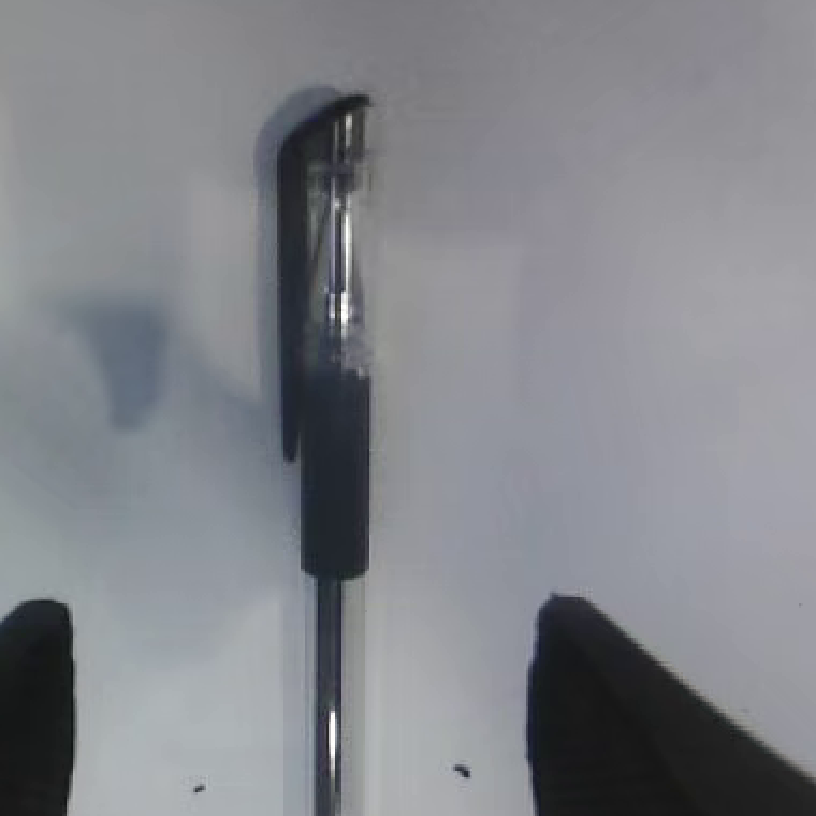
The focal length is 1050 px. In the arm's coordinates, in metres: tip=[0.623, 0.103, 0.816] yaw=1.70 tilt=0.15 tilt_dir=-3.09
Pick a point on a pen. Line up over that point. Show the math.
Pen: pixel (331, 475)
Where the gripper would land: (297, 554)
Error right in the picture ≈ 0.005 m
Error up in the picture ≈ 0.013 m
Picture right, in the arm's axes = (cos(yaw), sin(yaw)) = (cos(1.70), sin(1.70)) = (-0.129, 0.992)
Picture up, in the arm's axes = (-sin(yaw), cos(yaw)) = (-0.992, -0.129)
Move = error right * picture right + error up * picture up = 0.005 * (-0.129, 0.992) + 0.013 * (-0.992, -0.129) = (-0.014, 0.003) m
Goal = tip + move = (0.623, 0.103) + (-0.014, 0.003) = (0.609, 0.106) m
Length of the move = sqrt((-0.014)^2 + 0.003^2) = 0.014 m
Lined up before the move (within 0.02 m)? 0.014 < 0.02, so yes
